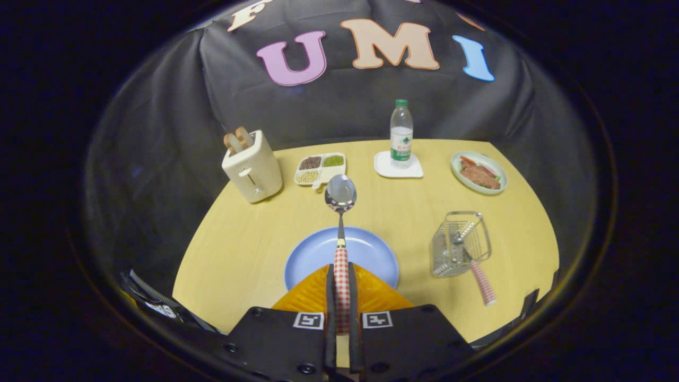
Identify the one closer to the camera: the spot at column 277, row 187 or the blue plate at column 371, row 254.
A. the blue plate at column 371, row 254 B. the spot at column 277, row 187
A.
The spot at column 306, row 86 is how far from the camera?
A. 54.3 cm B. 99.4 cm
A.
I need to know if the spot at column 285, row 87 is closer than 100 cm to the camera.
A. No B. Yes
B.
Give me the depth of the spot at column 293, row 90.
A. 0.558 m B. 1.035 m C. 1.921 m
A.
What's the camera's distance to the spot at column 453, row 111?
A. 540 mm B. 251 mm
A.
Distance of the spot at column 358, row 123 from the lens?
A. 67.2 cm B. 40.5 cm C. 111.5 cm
A.
